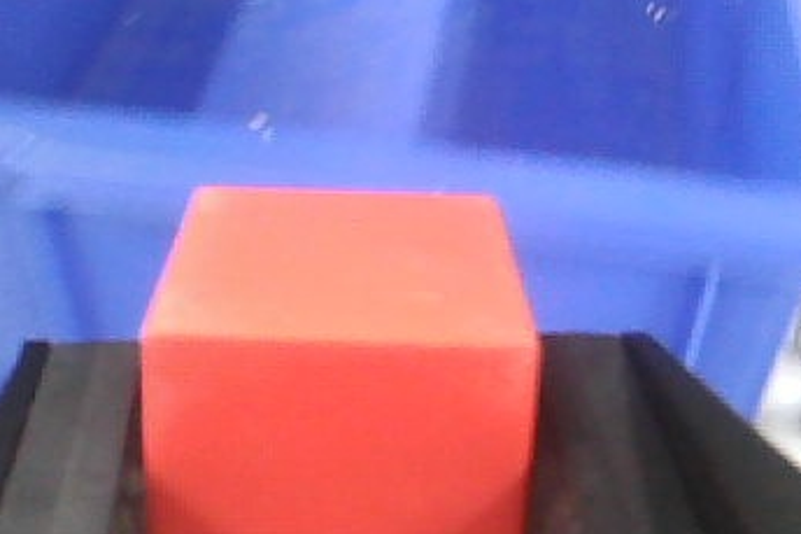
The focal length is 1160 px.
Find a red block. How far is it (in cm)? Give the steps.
Position in the image: (338, 425)
Edge pixels: (143, 418), (534, 431)
Apparent size = √((534 − 143)² + (431 − 418)²) = 391 px
Physical size ≈ 3.4 cm
Depth = focal length × physical size ÷ apparent size = 1160 × 3.4 ÷ 391 = 10.1 cm
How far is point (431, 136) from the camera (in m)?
0.56
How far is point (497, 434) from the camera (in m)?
0.10
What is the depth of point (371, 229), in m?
0.12
